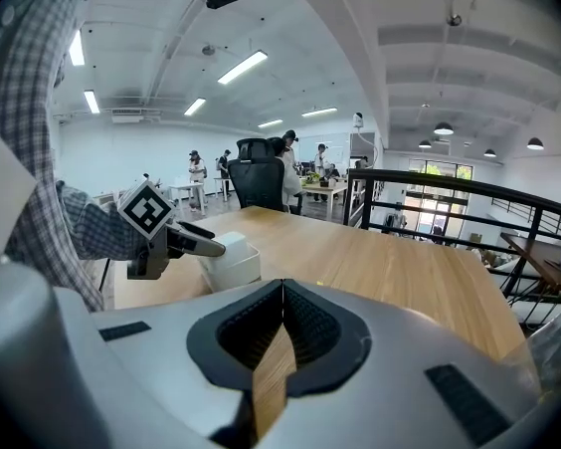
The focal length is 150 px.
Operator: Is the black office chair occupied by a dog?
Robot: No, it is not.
Operator: Distance between the spot at x=320, y=87 and the spot at x=237, y=272 please
Use cm. Reply in plain English.
Robot: About 552 cm apart.
Operator: Please report the distance between the lens and the spot at x=179, y=259. Use cm. Reply in plain English.
Robot: Estimated at 42 cm.
Operator: What is the depth value of the spot at x=389, y=108? Use cm. Reply in plain English.
Robot: That's 354 cm.
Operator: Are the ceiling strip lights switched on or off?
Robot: Switched on
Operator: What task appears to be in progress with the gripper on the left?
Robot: Handling a white object at a white container
Operator: Need the farther of the spot at x=237, y=272 and the spot at x=280, y=119 from the camera. Reply in plain English.
Robot: The spot at x=280, y=119.
